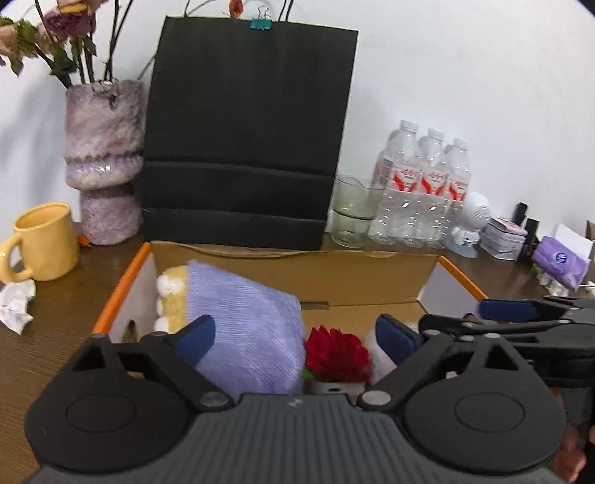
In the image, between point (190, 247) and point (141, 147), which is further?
point (141, 147)

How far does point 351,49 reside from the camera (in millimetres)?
273

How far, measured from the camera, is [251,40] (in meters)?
0.268

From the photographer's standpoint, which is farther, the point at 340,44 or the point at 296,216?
the point at 296,216

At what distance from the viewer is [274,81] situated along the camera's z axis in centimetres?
29.3

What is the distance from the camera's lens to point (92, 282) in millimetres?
275

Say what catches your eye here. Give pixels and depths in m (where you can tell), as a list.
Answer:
- yellow plush toy (173, 294): 0.201 m
- lilac knitted cloth (245, 328): 0.172 m
- cardboard box (372, 276): 0.303 m
- yellow mug (45, 242)
- red rose (337, 352)

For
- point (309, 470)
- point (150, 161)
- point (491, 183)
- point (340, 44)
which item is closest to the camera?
point (309, 470)

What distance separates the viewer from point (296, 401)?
59mm

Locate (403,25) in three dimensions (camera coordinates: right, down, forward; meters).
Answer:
(0.192, -0.401, 0.348)

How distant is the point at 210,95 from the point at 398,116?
0.329 metres

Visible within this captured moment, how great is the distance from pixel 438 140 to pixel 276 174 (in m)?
0.313

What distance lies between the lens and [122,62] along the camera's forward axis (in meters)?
0.317

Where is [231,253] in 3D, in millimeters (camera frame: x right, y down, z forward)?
(-62, 4, 261)

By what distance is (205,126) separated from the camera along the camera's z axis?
305 mm

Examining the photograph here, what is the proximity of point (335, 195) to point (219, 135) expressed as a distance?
21.1 cm

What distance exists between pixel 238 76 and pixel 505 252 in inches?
25.82

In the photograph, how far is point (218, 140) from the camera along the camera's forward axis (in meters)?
0.316
